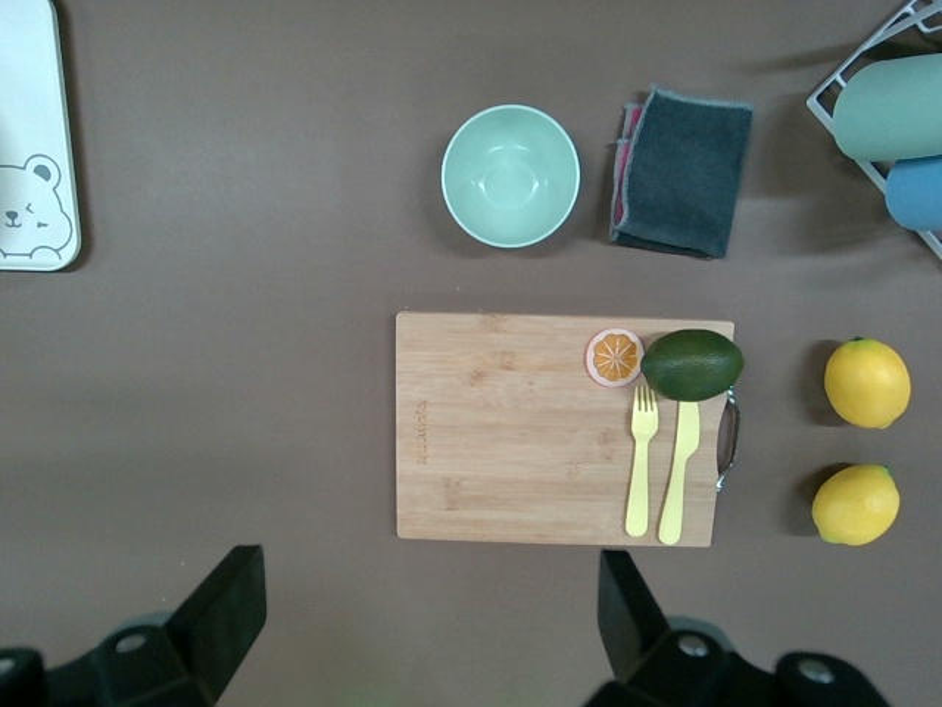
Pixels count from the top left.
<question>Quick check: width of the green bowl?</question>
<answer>roughly 4.7 inches</answer>
